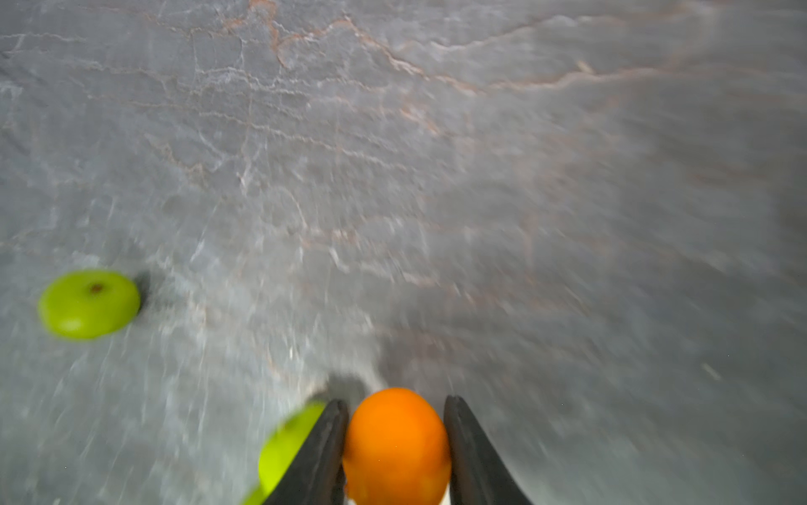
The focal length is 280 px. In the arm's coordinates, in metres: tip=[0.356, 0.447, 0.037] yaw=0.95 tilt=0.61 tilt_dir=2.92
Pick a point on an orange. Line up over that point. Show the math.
Orange: at (395, 446)
Spot straight below the gripper: (391, 412)
Error right in the image ≈ 0.007 m
Error up in the image ≈ 0.001 m
Image right, in the arm's axes = (cos(yaw), sin(yaw)) = (cos(0.95), sin(0.95)) = (0.582, 0.813)
Image up, in the arm's axes = (-sin(yaw), cos(yaw)) = (-0.813, 0.582)
Move = error right · image right + error up · image up = 0.007 · (0.582, 0.813) + 0.001 · (-0.813, 0.582) = (0.003, 0.006) m
New position = tip + move = (0.356, 0.447) + (0.003, 0.006) = (0.359, 0.453) m
Distance to move = √(0.003² + 0.006²) = 0.007 m
Lined up before the move (within 0.02 m)? 0.007 < 0.02, so yes
